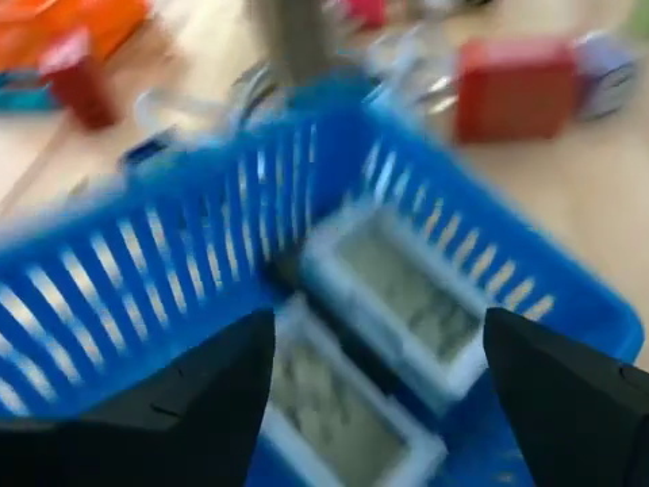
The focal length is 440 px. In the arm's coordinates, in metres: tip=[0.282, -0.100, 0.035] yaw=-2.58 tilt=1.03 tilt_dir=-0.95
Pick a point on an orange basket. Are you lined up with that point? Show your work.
Orange basket: at (3, 31)
Spot straight below the gripper: (386, 398)
Gap right in the picture ~ -0.253 m
Gap up in the picture ~ 0.259 m
Picture right, in the arm's axes = (cos(yaw), sin(yaw)) = (cos(-2.58), sin(-2.58)) = (-0.846, -0.533)
Picture up, in the arm's axes = (-sin(yaw), cos(yaw)) = (0.533, -0.846)
Move = gap right * picture right + gap up * picture up = -0.253 * (-0.846, -0.533) + 0.259 * (0.533, -0.846) = (0.352, -0.084) m
New position = tip + move = (0.282, -0.100) + (0.352, -0.084) = (0.634, -0.184) m
Distance to move = sqrt(0.352**2 + (-0.084)**2) = 0.362 m
Lined up (within 0.02 m)? 0.362 >= 0.02, so no
